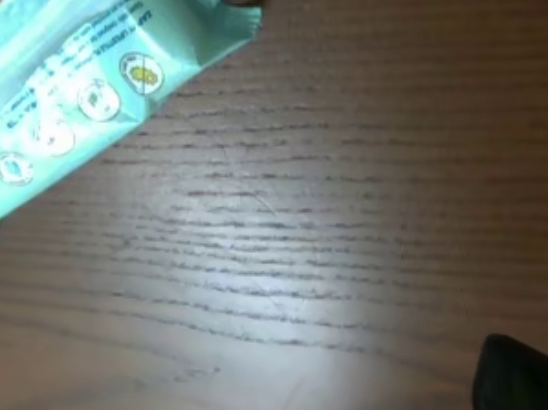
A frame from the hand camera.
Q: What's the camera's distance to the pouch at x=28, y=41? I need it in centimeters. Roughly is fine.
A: 14
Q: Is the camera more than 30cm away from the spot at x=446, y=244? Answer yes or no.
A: no
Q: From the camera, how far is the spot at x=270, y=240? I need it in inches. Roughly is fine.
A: 8
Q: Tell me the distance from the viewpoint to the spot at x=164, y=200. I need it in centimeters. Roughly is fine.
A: 19
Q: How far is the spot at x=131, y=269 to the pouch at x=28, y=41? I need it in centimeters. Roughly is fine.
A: 9
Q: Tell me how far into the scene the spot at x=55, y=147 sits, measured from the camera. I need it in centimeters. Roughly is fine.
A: 16
